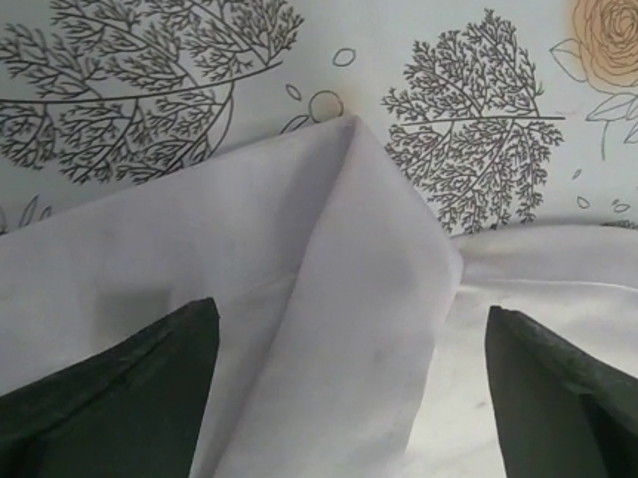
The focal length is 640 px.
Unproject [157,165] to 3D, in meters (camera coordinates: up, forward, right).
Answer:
(0.018, 0.158, -0.039)

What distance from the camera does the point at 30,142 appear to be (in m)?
0.149

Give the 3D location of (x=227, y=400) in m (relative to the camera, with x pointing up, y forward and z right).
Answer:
(-0.042, 0.166, -0.023)

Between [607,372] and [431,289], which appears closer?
[607,372]

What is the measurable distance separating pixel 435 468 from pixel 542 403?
109 mm

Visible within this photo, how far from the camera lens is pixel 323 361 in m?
0.159

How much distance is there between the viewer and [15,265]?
0.499ft

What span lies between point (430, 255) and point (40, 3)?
0.108 m

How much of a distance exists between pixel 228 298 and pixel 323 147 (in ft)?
0.153

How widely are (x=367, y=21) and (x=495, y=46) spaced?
3.9cm

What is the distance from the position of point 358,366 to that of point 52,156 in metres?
0.088

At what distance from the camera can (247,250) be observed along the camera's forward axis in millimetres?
167

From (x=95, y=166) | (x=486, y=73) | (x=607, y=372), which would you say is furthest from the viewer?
(x=486, y=73)

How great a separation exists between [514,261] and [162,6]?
116 mm

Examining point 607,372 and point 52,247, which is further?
point 52,247

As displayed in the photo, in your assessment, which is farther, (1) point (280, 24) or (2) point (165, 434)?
(1) point (280, 24)

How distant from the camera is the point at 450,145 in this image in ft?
0.588

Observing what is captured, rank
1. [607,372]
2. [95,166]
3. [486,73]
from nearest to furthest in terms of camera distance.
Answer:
1. [607,372]
2. [95,166]
3. [486,73]

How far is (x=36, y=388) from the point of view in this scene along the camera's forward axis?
0.096 metres

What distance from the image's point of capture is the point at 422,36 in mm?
170

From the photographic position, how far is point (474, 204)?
0.608 ft

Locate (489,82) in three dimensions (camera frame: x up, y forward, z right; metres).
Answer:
(0.045, 0.178, 0.049)

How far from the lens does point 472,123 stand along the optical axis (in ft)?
0.589
